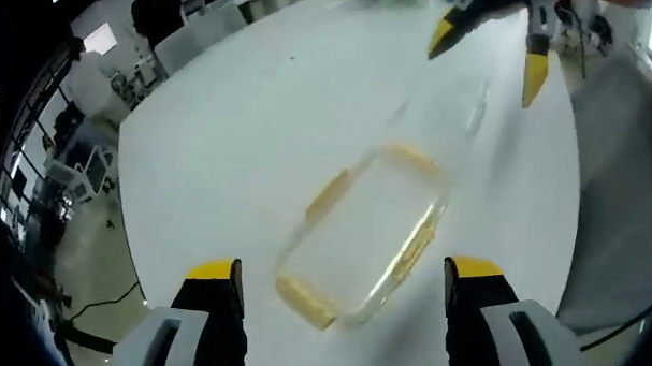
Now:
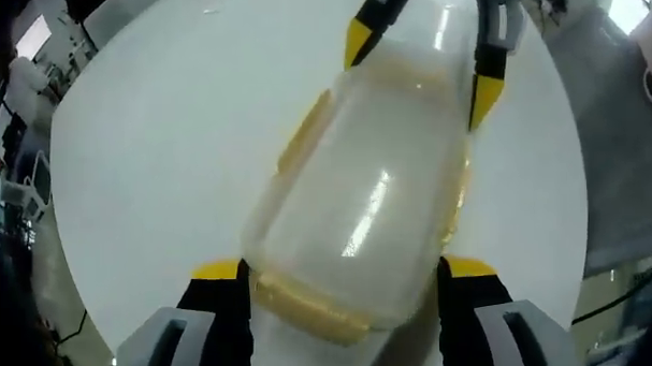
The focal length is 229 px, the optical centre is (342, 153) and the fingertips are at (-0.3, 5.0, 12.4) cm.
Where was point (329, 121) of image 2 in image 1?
[345, 190]
